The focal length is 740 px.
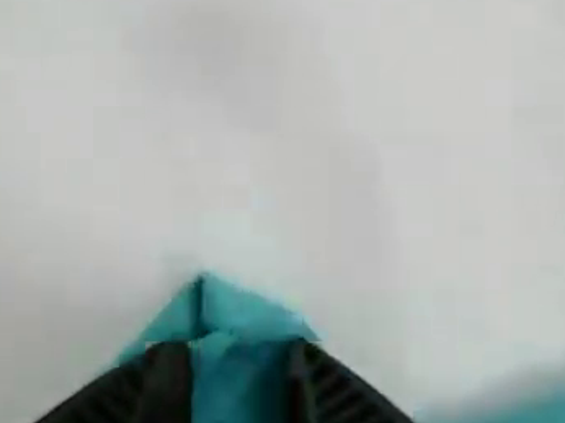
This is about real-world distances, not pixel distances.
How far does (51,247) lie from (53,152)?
0.017 m

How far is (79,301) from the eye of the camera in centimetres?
13.1

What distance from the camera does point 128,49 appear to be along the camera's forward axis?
0.423 ft

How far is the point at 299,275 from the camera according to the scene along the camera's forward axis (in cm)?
12.9

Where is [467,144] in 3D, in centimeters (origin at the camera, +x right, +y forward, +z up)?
(3.1, 12.7, 1.1)

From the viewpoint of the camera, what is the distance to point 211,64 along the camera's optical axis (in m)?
0.128

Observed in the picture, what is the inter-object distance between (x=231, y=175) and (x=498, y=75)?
4.7cm

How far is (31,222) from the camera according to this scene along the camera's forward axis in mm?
131

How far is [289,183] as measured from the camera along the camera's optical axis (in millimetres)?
128

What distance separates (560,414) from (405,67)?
6.4cm

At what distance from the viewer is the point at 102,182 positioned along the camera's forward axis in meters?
0.130

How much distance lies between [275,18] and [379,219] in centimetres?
3.8

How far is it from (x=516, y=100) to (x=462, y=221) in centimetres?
2.1

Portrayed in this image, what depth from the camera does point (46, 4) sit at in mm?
130

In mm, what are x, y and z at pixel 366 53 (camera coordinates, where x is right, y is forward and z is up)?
(14, 127, 26)

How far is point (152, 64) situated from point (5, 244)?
1.65 inches

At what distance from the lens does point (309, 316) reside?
0.129 metres

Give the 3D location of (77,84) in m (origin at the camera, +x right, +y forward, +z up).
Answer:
(-0.036, 0.130, 0.022)
